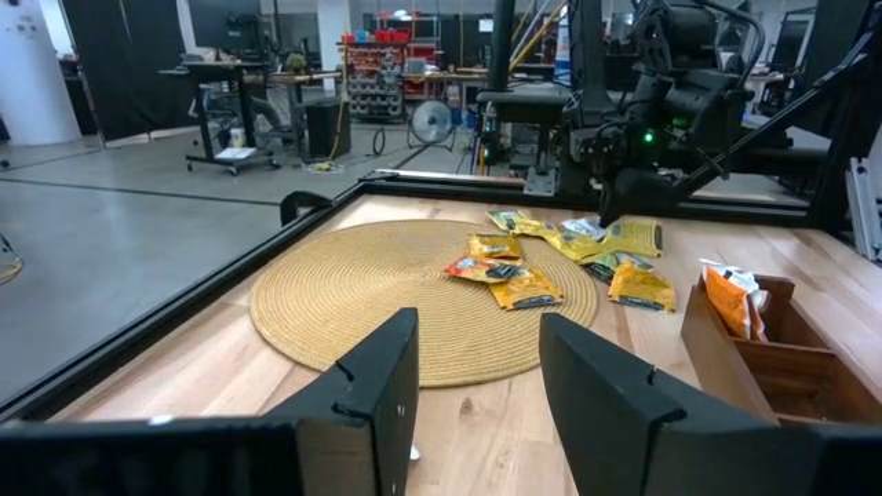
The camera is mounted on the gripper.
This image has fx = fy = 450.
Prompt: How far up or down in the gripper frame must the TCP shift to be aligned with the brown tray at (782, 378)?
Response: 5.4 inches down.

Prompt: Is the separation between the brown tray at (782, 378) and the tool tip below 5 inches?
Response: No.

